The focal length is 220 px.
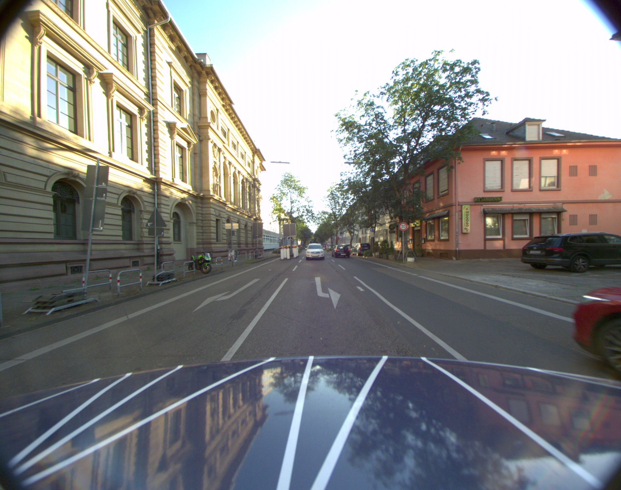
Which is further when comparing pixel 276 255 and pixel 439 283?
pixel 276 255

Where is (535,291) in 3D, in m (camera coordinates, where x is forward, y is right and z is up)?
(7.01, 7.19, -1.41)

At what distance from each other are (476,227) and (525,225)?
410 cm

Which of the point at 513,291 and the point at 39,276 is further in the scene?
the point at 39,276

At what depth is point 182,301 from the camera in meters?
6.85

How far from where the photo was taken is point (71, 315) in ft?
17.5

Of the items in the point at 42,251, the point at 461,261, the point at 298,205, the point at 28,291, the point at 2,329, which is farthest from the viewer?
the point at 298,205

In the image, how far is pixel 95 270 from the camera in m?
9.85

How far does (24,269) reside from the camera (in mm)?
7507

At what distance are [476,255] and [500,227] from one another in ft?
9.13

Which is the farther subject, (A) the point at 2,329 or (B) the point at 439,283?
(B) the point at 439,283

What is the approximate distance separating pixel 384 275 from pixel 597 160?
19578 millimetres

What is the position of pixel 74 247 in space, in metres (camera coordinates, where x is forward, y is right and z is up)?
(9.50, -10.33, -0.02)

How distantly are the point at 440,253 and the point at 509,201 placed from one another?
5856 millimetres

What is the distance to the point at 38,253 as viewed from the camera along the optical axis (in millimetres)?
7955

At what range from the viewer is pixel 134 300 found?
682 cm

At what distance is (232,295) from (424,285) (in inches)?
281

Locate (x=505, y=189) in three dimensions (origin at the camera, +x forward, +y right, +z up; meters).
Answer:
(15.87, 14.11, 4.18)

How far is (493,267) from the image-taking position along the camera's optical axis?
493 inches

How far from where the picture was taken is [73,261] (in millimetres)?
8960

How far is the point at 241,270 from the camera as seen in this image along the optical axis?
50.5ft

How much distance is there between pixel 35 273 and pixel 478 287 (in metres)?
16.0

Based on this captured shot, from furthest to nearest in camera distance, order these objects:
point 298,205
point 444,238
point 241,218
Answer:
point 298,205 > point 241,218 > point 444,238
